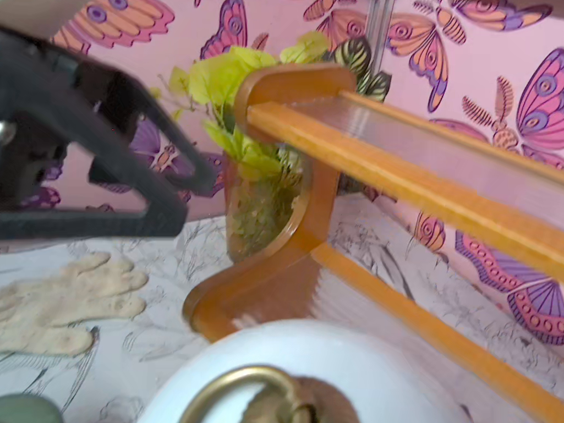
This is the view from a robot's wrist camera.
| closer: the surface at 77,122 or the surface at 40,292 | the surface at 77,122 |
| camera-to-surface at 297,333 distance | 79 millimetres |
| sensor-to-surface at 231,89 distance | 471 millimetres |
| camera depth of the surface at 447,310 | 523 millimetres |
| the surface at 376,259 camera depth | 611 millimetres |
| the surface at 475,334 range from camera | 489 millimetres |
